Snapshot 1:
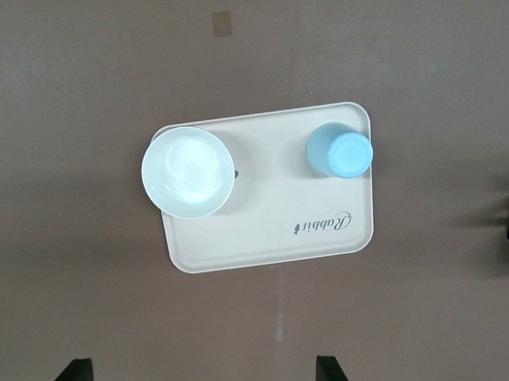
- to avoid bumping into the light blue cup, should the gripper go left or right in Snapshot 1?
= left
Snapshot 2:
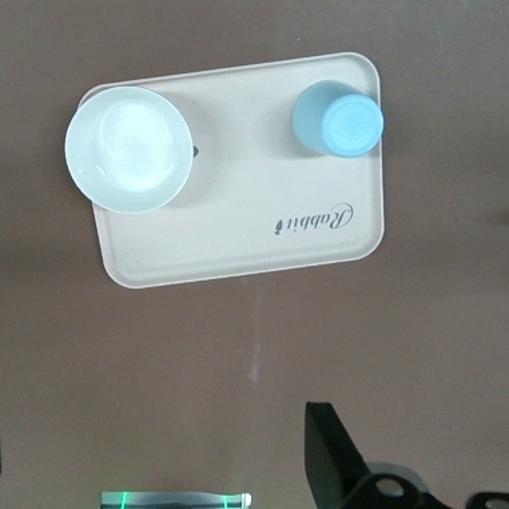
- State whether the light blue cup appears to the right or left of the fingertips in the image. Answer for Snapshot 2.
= right
